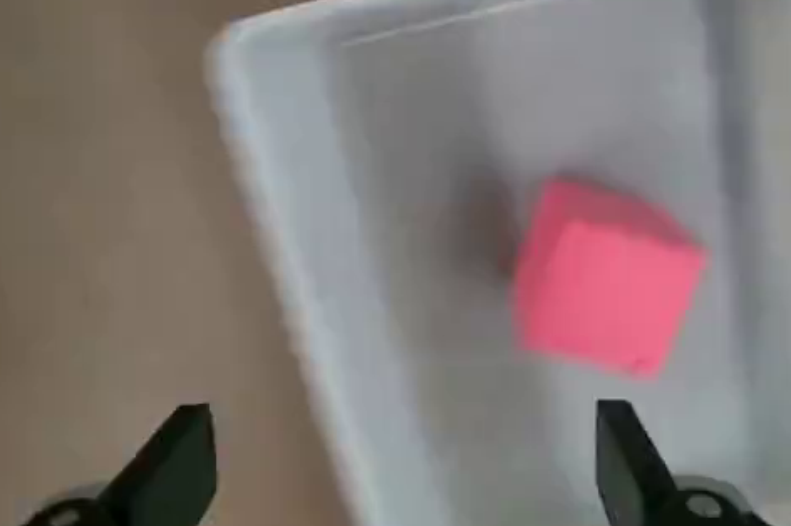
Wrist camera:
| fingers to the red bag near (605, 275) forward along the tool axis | 10.5 cm |
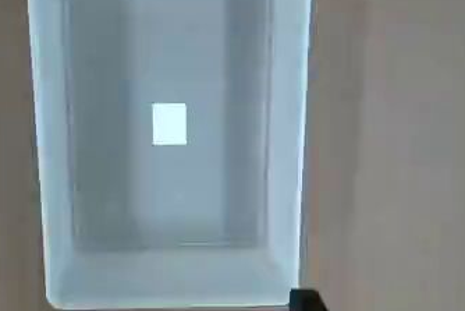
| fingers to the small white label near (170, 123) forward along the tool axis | 42.7 cm |
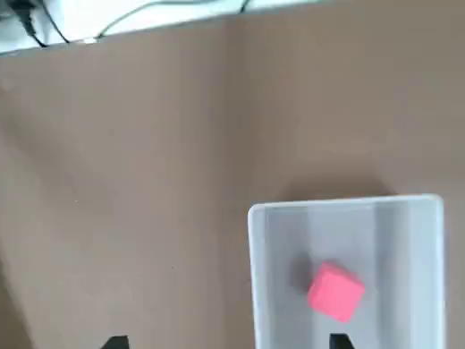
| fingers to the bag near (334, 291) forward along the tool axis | 31.9 cm |
